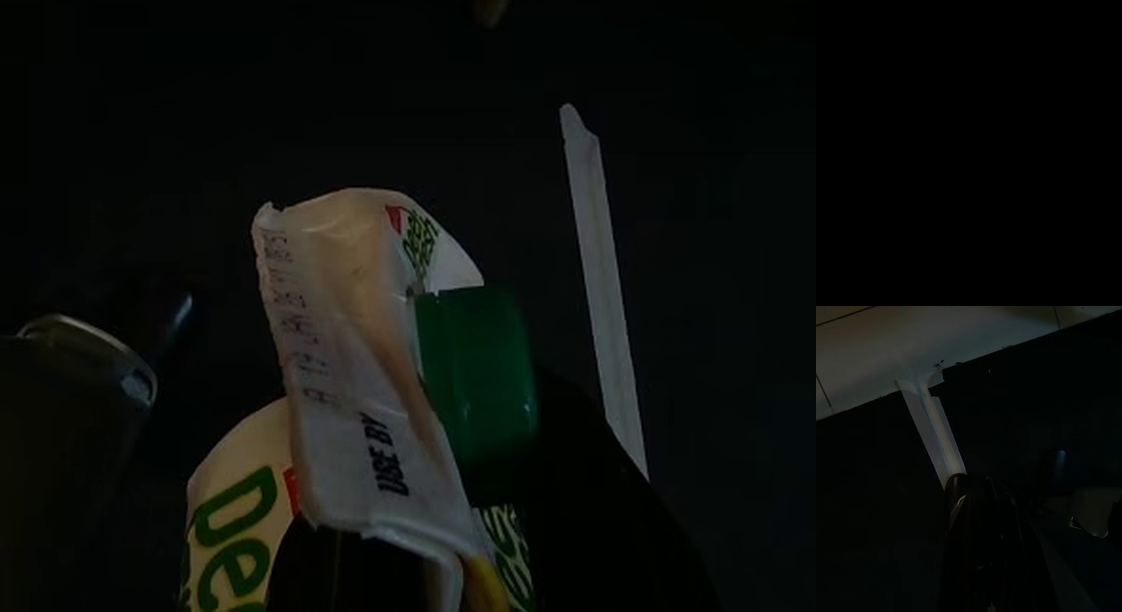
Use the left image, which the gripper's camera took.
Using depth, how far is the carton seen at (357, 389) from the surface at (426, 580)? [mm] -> 18 mm
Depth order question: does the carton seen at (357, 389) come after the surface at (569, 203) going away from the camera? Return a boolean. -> false
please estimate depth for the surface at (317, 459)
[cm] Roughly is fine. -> 6 cm
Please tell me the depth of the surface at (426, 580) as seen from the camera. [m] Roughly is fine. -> 0.07 m
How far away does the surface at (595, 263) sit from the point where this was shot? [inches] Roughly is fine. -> 28 in
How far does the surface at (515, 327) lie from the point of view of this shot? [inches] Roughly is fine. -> 3 in
